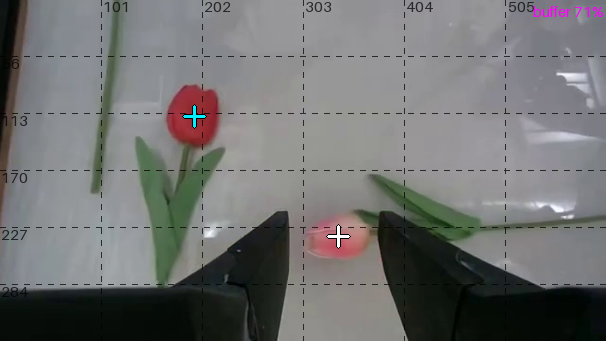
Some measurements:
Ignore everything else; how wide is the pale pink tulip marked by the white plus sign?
Looks like 30 mm.
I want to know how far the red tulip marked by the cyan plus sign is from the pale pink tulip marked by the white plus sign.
Straight line: 135 mm.
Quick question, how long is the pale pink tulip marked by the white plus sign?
I'd say 46 mm.
